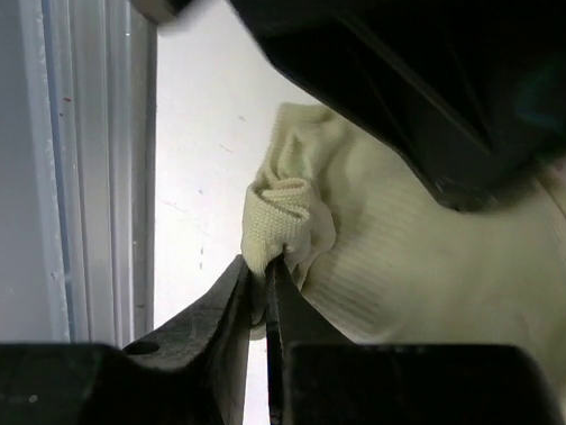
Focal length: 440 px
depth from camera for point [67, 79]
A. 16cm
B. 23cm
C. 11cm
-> B
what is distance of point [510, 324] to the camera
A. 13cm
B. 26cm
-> A
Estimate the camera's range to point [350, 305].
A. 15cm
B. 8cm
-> A
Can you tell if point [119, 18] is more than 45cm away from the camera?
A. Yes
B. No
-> B
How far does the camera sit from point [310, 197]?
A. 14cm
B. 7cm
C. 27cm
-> A
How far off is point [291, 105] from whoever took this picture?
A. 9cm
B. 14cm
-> B
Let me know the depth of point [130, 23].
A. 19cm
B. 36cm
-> A
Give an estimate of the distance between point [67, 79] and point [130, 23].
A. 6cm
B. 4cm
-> A
